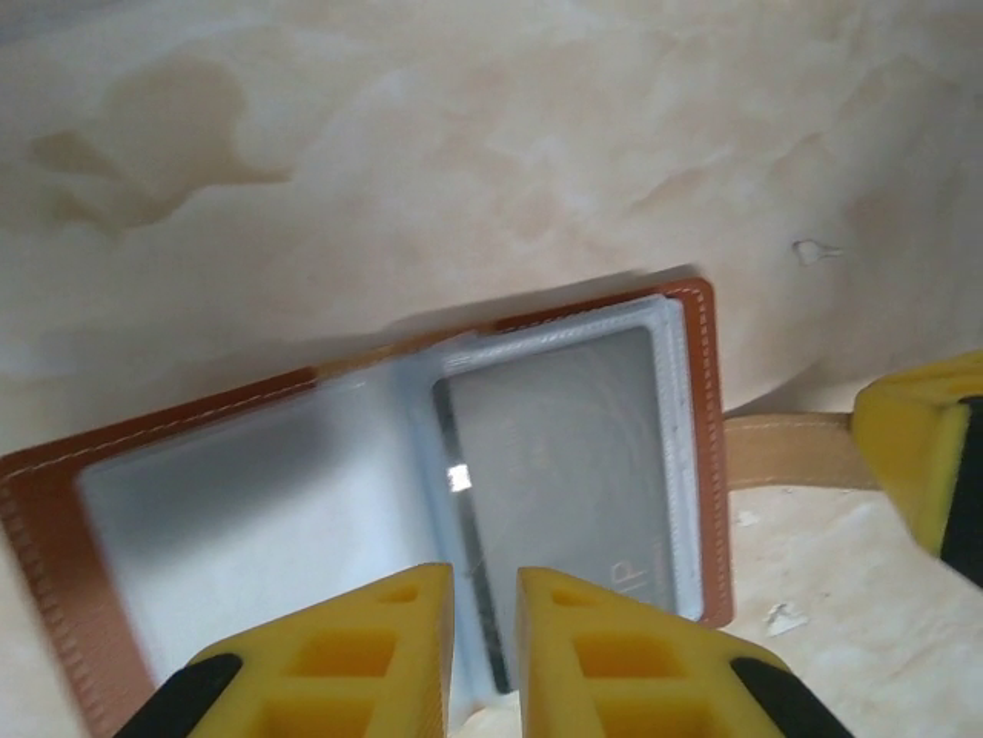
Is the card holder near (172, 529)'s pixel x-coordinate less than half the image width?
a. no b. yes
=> b
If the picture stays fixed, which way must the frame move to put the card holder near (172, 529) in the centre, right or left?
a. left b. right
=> a
